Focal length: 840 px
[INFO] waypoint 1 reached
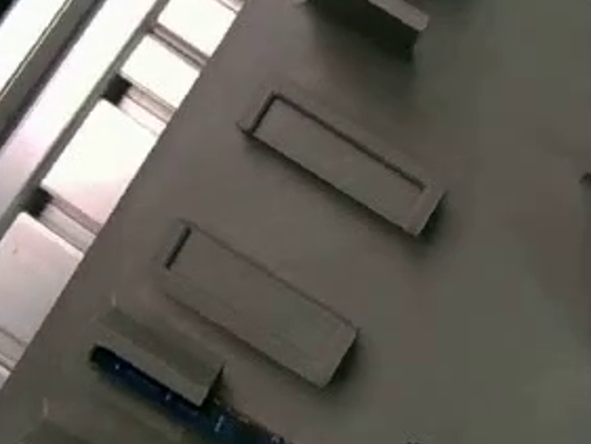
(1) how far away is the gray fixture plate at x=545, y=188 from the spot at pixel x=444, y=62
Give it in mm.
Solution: 46 mm
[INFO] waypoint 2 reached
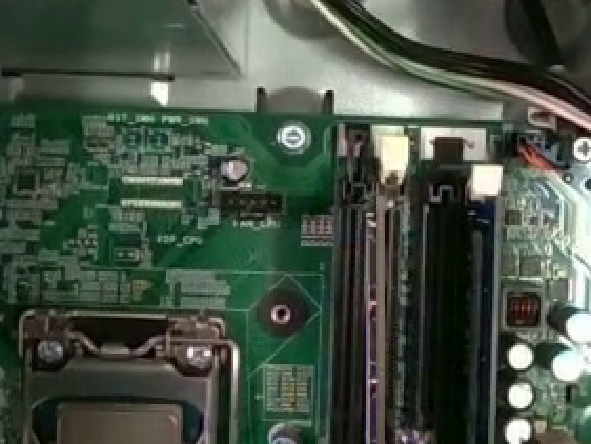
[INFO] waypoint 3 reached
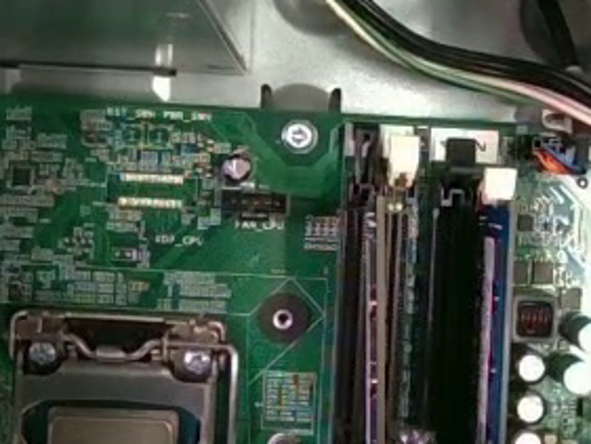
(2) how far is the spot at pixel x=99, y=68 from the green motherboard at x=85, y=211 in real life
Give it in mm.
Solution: 35 mm
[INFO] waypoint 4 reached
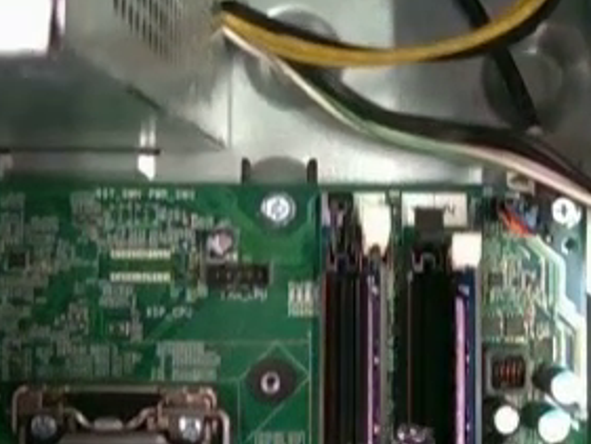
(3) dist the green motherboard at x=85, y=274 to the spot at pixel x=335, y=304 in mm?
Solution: 63 mm
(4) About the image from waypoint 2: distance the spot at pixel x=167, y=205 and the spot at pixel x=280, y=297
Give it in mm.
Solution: 36 mm
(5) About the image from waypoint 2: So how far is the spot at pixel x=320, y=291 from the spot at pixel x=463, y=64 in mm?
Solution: 66 mm
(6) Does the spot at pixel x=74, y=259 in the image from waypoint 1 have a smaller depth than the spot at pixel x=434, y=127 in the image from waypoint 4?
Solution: nope
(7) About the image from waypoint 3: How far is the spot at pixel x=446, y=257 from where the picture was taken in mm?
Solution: 189 mm
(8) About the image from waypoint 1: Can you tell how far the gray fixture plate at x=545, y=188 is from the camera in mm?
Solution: 234 mm
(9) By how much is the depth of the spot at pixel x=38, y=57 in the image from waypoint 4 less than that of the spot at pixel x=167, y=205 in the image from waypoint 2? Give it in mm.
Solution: 135 mm
